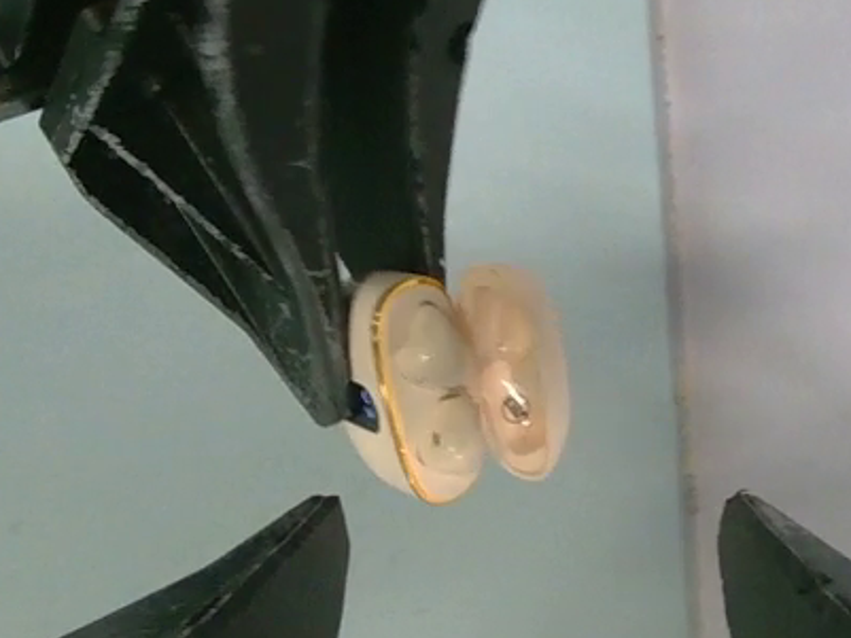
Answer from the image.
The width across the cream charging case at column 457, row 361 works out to 45 mm.
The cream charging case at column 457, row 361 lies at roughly 198 mm from the camera.
